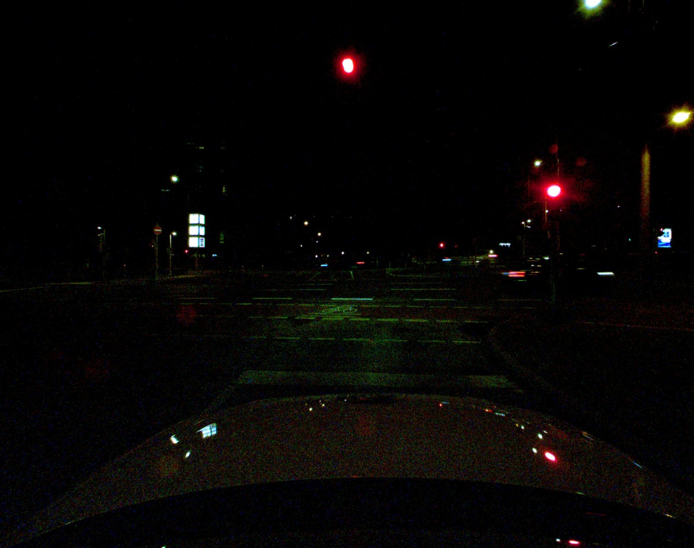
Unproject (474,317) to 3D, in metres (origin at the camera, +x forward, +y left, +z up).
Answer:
(9.50, -3.30, -1.10)

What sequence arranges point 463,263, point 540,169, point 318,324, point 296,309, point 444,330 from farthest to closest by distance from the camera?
1. point 540,169
2. point 463,263
3. point 296,309
4. point 318,324
5. point 444,330

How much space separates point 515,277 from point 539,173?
41101mm

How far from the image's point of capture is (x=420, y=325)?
27.3ft

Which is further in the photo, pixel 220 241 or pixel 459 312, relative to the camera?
pixel 220 241

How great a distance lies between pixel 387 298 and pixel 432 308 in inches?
104

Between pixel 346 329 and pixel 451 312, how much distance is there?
3639 mm

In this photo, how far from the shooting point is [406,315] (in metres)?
9.68

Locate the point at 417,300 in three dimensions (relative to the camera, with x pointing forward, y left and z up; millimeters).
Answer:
(12799, -2433, -922)

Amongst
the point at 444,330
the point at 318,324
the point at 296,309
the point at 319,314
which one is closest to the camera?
the point at 444,330

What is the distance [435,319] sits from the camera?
9.08 metres

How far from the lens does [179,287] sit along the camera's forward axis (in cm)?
2131

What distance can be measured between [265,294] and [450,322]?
340 inches

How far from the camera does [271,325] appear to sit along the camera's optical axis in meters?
8.38

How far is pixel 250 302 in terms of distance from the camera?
12.5 meters

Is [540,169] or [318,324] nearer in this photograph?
[318,324]

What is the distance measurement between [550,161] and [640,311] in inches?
170

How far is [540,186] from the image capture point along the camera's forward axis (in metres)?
47.9

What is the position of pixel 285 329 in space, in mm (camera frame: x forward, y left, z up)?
(7919, 1297, -1153)

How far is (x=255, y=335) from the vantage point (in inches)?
286

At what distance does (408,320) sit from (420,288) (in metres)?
8.30

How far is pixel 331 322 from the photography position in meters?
8.82

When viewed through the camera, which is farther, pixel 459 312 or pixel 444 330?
pixel 459 312
